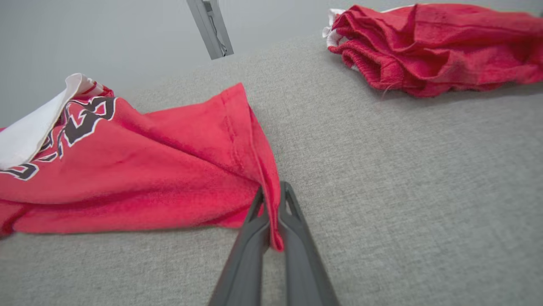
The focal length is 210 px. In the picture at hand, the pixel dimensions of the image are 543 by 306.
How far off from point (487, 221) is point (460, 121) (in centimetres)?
7.2

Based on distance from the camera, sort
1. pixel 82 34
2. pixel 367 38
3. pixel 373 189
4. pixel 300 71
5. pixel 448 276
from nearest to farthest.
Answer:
pixel 448 276 → pixel 373 189 → pixel 367 38 → pixel 300 71 → pixel 82 34

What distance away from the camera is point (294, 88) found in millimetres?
197

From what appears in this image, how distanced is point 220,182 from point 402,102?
14.6 centimetres

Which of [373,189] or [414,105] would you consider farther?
[414,105]

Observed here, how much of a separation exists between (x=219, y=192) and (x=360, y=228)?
79 mm

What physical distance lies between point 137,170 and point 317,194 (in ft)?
0.376

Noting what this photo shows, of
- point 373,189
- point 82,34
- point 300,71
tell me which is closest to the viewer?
point 373,189

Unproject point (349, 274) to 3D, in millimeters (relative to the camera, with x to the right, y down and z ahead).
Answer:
(36, 48, 96)

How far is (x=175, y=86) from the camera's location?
0.876 ft

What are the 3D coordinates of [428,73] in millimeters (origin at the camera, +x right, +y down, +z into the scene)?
(101, -62, 131)

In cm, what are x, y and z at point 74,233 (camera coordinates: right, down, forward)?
(-13.3, 4.2, 13.7)

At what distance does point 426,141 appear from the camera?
0.430ft

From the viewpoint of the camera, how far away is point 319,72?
0.207m

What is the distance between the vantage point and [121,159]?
0.460 feet

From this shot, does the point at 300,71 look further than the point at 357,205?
Yes

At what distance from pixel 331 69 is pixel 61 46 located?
702 mm

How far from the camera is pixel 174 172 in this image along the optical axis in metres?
0.129

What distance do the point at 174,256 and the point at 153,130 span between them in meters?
0.091

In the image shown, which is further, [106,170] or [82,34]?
[82,34]

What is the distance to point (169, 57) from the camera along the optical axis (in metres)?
0.565

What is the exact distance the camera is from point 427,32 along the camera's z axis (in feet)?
0.411

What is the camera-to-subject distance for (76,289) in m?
0.115
